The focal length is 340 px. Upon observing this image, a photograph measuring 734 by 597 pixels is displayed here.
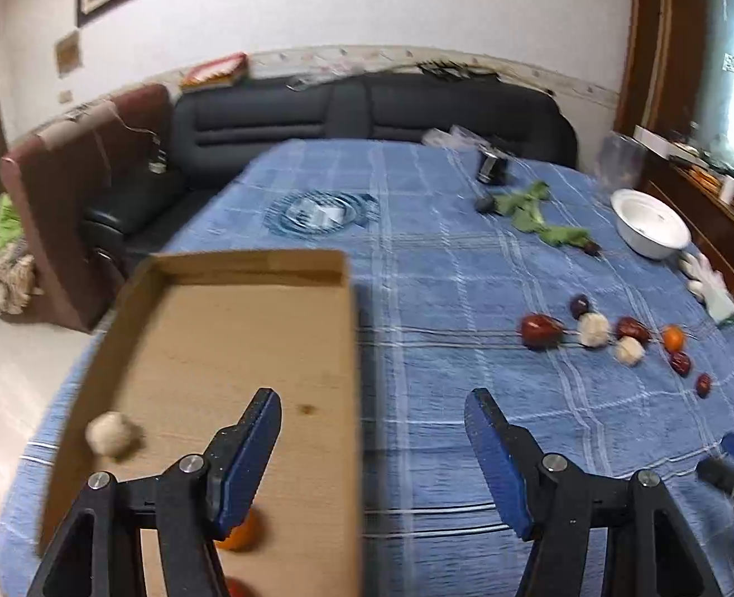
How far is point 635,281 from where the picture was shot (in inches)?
13.94

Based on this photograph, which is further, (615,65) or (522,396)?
(615,65)

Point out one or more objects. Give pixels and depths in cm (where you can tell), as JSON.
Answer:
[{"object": "shallow cardboard box", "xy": [241, 352], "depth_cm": 26.5}, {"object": "blue checked tablecloth", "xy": [431, 274], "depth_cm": 35.4}, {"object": "brown chair", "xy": [74, 196]}, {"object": "dark sofa", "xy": [375, 112], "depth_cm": 121.8}, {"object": "white glove", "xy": [708, 280]}, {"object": "white bowl", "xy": [649, 224], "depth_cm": 43.5}]

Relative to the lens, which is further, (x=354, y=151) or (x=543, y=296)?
(x=354, y=151)

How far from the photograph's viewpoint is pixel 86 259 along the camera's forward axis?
44.34 inches

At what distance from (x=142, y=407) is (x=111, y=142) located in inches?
59.21

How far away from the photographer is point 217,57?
1.297 metres

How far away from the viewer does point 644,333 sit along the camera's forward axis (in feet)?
0.871

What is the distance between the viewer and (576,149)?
1.212 metres

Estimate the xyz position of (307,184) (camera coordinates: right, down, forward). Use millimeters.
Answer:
(-95, -182, 522)

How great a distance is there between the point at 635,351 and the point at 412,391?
0.742 feet

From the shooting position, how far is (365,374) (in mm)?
260

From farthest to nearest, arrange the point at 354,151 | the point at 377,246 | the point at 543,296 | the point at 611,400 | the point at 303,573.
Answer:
1. the point at 354,151
2. the point at 377,246
3. the point at 543,296
4. the point at 611,400
5. the point at 303,573

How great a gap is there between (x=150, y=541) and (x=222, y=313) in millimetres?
208

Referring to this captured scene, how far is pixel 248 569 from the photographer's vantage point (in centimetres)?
14.4

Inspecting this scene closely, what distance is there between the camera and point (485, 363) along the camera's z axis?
0.269 metres

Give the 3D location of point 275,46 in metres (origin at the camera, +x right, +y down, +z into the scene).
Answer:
(-0.440, -1.195, 1.267)

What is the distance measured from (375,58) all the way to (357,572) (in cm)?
166.9
